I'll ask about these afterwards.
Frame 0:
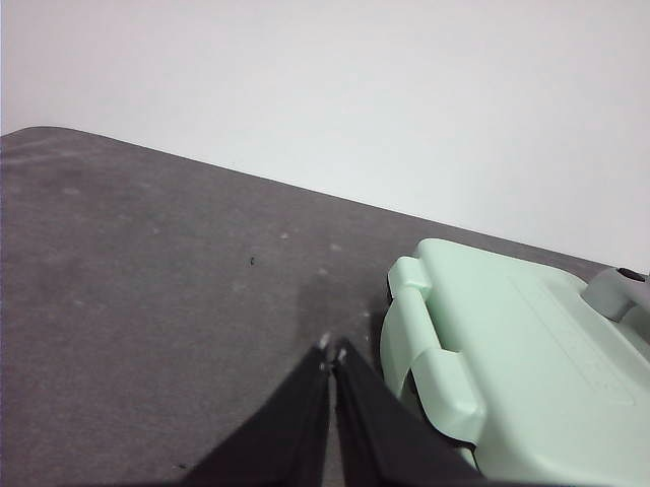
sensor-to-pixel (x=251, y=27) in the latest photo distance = 639 millimetres.
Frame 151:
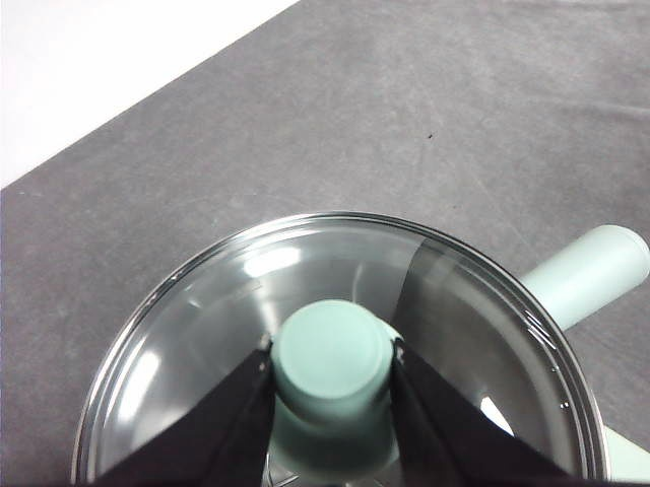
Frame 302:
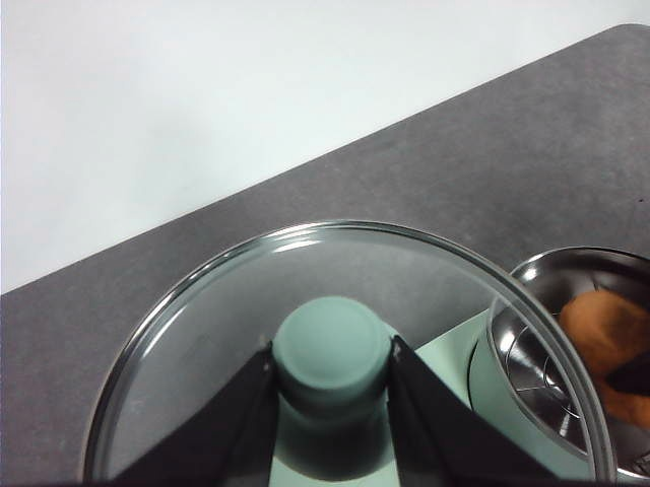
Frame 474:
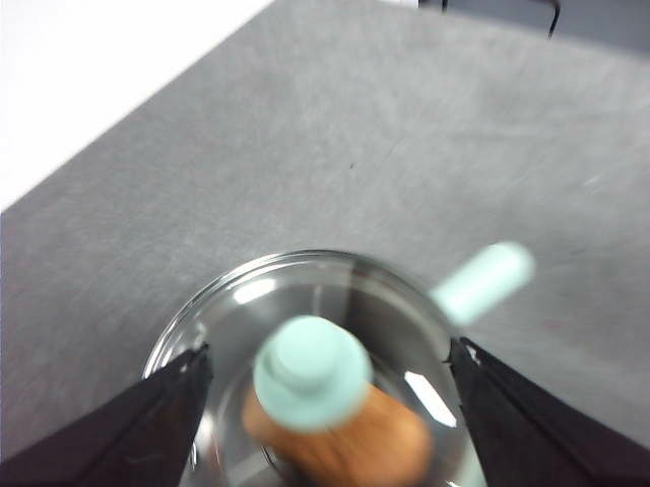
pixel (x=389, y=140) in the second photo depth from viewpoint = 435 millimetres.
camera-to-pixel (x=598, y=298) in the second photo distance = 203 millimetres.
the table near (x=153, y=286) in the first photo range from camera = 394 millimetres.
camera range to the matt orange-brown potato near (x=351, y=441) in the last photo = 208 millimetres.
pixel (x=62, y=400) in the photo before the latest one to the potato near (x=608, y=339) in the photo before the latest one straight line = 461 millimetres.
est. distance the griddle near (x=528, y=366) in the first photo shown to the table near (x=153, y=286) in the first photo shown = 296 millimetres.
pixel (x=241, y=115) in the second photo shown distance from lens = 469 millimetres.
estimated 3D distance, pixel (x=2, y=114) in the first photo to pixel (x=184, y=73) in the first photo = 282 millimetres.
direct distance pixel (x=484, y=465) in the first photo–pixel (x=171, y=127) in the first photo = 629 millimetres.
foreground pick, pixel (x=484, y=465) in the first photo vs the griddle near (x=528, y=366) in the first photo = Pixel (x=484, y=465) in the first photo.
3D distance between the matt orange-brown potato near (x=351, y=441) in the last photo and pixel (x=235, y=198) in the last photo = 328 millimetres.
